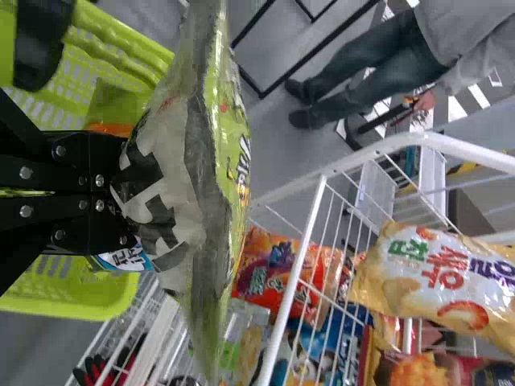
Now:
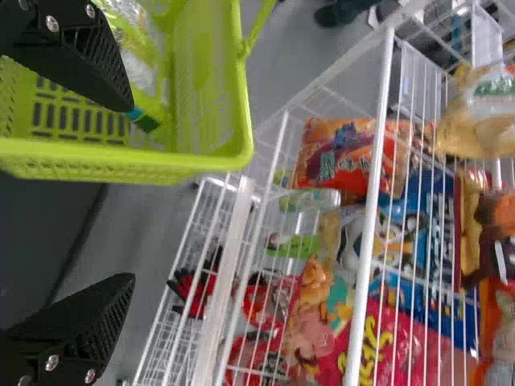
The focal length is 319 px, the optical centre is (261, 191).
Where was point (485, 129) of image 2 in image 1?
[392, 288]
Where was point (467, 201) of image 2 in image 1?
[372, 356]
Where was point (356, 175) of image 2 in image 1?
hidden
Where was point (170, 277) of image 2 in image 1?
[79, 365]
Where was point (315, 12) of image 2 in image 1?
[290, 114]
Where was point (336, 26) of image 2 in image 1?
[308, 129]
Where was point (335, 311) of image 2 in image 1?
out of view
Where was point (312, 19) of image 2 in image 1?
[287, 119]
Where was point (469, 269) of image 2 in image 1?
out of view
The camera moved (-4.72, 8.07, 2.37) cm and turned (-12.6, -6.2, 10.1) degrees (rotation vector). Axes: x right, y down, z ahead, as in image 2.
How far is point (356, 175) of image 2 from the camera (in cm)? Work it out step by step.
Same point in image 1: hidden, so can't triangulate
Estimated depth ≈ 59.3 cm
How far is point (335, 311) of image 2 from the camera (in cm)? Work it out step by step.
Same point in image 1: out of view, so can't triangulate
Estimated depth ≈ 47.7 cm
